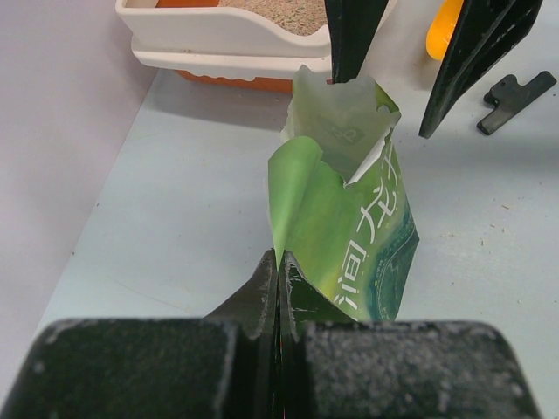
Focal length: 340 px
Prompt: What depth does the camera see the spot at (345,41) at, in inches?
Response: 7.9 in

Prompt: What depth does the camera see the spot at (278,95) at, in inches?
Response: 21.7 in

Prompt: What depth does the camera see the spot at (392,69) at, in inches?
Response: 19.5 in

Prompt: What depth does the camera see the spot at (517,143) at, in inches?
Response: 16.1 in

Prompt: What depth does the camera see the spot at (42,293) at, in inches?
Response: 22.2 in

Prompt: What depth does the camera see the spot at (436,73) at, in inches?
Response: 18.6 in

